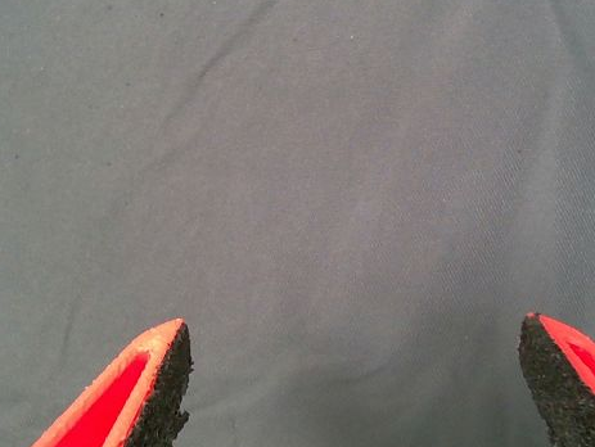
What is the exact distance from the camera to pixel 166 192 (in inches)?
7.40

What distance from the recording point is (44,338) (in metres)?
0.194

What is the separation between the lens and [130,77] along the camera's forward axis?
0.618 feet

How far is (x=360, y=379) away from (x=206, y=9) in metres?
0.149

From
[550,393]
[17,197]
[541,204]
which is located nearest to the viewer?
[550,393]

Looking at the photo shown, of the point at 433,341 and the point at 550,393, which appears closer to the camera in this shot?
the point at 550,393

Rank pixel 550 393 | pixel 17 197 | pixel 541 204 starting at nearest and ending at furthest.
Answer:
pixel 550 393 → pixel 541 204 → pixel 17 197

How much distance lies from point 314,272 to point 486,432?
8.5cm

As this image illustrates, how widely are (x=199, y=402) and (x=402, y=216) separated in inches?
4.07

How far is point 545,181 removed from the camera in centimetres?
17.3

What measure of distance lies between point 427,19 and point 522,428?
0.151 metres

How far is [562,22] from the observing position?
172mm

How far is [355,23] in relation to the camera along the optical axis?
180 millimetres

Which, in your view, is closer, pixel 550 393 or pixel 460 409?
pixel 550 393

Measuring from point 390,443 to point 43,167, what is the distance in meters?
0.168

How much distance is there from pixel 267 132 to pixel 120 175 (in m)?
0.059

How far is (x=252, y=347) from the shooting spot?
18.6cm

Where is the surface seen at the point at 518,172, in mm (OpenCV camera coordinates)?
(79, -18, 174)

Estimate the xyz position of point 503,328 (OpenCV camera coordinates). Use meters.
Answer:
(0.074, 0.038, 0.176)

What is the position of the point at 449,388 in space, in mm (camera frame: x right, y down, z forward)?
(55, 60, 178)

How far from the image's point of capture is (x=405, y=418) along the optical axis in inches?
7.08

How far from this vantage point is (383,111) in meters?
0.179
